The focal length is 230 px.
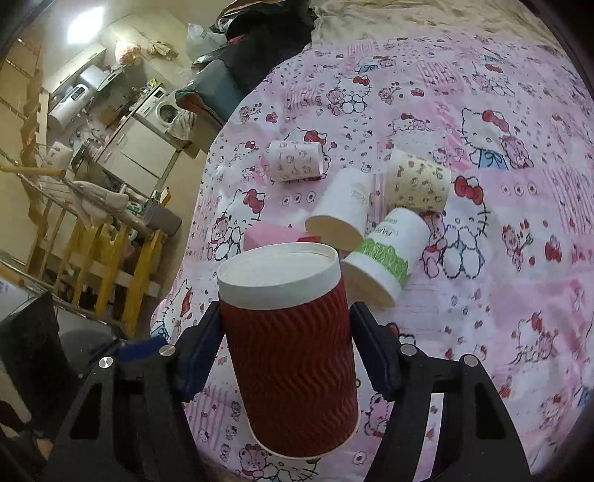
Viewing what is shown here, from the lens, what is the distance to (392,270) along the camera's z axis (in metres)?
0.179

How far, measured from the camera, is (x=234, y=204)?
392 mm

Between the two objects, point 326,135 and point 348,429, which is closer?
point 348,429

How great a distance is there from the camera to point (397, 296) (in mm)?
182

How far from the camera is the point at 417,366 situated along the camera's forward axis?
64 mm

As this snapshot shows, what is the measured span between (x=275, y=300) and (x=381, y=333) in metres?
0.047

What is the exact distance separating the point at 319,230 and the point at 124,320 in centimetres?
158.0

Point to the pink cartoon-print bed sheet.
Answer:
(501, 259)

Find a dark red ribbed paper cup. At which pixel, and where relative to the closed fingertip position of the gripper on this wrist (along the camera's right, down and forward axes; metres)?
[290, 356], offset (0.000, 0.011, -0.039)

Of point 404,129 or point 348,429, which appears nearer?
point 348,429

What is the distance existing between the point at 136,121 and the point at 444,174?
9.230 ft

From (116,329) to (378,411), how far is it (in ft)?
6.231

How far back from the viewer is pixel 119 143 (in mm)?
1729

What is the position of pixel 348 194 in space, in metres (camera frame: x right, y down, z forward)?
(0.064, -0.055, 0.231)

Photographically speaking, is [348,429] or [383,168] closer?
[348,429]

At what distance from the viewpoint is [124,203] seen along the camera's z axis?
44.94 inches

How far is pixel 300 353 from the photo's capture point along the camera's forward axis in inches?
3.54

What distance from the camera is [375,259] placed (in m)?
0.184

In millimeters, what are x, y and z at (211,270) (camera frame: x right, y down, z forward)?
(-124, 38, 355)
